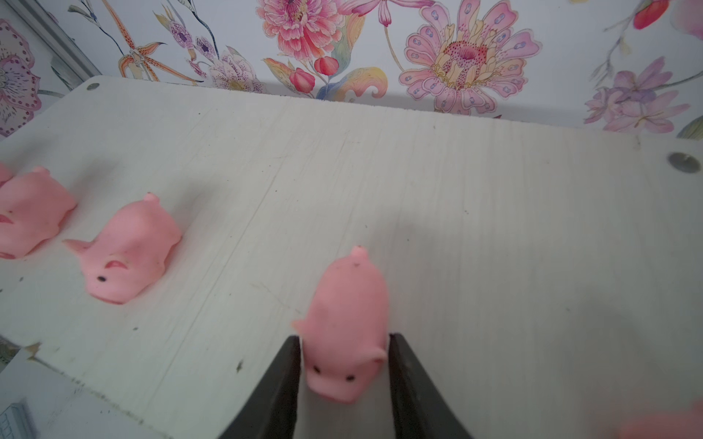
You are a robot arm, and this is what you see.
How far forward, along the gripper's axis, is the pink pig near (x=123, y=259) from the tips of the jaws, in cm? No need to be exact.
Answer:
Approximately 2 centimetres
